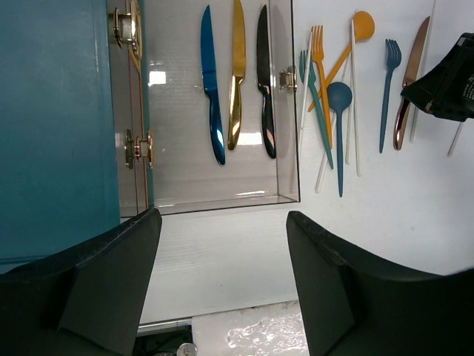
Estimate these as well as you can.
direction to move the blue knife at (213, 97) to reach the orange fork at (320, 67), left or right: right
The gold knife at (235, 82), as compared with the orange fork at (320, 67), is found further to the left in the image.
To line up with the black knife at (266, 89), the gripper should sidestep right.
